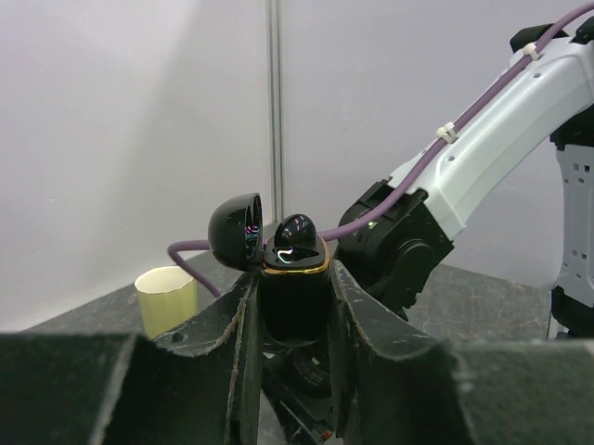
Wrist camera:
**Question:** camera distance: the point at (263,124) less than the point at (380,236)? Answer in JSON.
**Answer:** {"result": false}

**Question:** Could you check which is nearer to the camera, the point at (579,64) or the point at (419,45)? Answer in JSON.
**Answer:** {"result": "point at (579,64)"}

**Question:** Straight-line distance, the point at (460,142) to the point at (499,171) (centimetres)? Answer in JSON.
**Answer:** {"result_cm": 3.8}

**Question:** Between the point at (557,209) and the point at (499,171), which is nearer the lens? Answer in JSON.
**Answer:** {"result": "point at (499,171)"}

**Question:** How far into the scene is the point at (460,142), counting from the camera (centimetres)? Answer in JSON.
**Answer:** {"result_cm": 28.4}

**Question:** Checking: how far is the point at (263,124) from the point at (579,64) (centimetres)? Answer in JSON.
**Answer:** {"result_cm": 81.4}

